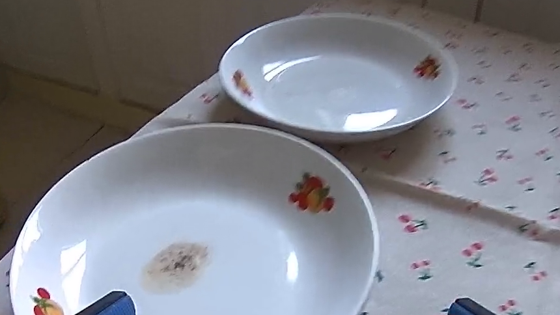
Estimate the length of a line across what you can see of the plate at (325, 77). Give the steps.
Physical size ≈ 17.9 cm
Opposite edges: (221, 78), (456, 78)
Size in the image = 456 - 221 = 235 px
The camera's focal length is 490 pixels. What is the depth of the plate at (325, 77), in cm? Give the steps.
Distance from the camera = focal length × physical size / size in the image = 490 × 17.9 / 235 = 37.3 cm
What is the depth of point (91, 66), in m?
1.195
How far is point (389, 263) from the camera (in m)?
0.262
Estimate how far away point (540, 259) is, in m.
0.257
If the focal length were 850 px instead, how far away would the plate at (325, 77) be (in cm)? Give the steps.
Distance from the camera = focal length × physical size / size in the image = 850 × 17.9 / 235 = 64.7 cm
